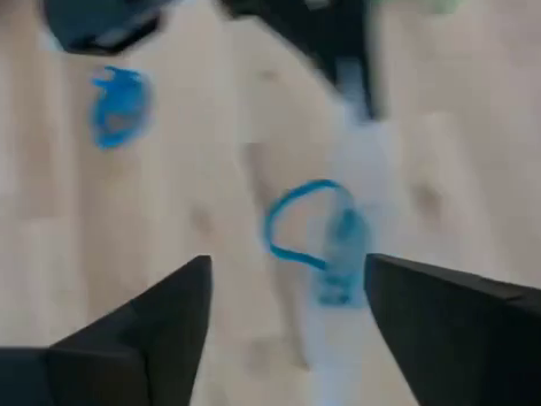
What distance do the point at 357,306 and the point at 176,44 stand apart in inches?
11.53

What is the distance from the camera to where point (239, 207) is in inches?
12.82

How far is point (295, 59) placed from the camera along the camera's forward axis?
0.343m

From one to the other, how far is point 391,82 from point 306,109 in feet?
0.255

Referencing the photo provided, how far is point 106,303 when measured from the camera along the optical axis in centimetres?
32.3

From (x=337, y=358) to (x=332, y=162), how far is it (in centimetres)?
16.1

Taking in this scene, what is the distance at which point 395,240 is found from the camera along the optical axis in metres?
0.309

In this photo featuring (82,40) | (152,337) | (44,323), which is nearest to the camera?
(152,337)

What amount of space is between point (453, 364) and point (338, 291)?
0.246 meters

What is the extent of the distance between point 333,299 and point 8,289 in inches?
11.72

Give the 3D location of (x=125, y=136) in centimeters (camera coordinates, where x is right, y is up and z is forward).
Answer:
(-13.7, 6.3, 34.6)

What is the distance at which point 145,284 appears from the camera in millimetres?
322

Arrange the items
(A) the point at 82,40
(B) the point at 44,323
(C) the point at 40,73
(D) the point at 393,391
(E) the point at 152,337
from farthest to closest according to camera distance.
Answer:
(C) the point at 40,73 → (B) the point at 44,323 → (D) the point at 393,391 → (A) the point at 82,40 → (E) the point at 152,337

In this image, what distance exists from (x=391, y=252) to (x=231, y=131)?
17.3 cm

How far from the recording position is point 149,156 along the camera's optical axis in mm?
341

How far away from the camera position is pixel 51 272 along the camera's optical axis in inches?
13.08

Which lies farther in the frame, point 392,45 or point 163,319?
point 392,45

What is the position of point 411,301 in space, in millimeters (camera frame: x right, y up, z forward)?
(29, -21, 79)

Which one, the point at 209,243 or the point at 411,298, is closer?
the point at 411,298

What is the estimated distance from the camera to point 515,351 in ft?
0.197

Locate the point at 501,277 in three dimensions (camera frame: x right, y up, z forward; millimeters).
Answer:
(180, -58, 297)

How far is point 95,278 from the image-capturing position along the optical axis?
0.327 meters

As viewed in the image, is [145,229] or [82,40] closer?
[82,40]
